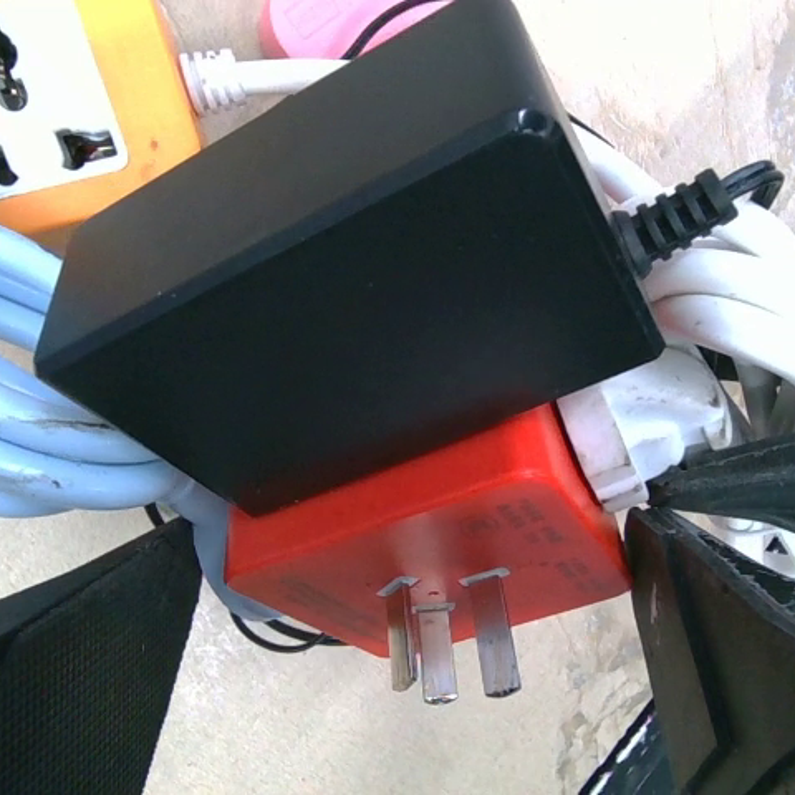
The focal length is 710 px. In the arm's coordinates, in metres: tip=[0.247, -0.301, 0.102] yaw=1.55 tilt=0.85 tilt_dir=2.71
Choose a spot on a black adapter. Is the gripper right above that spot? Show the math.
Black adapter: pixel (356, 289)
Going straight down, the gripper lands at: (425, 520)
Error right in the image ≈ -0.030 m
Error up in the image ≈ 0.042 m
Image right, in the arm's axes = (cos(yaw), sin(yaw)) = (cos(1.55), sin(1.55)) = (0.021, 1.000)
Image up, in the arm's axes = (-sin(yaw), cos(yaw)) = (-1.000, 0.021)
Move = error right × image right + error up × image up = -0.030 × (0.021, 1.000) + 0.042 × (-1.000, 0.021) = (-0.043, -0.029) m
Target = tip + move = (0.247, -0.301) + (-0.043, -0.029) = (0.204, -0.330) m
Length of the move = √((-0.043)² + (-0.029)²) = 0.052 m
Lined up (within 0.02 m)? 0.052 ≥ 0.02, so no
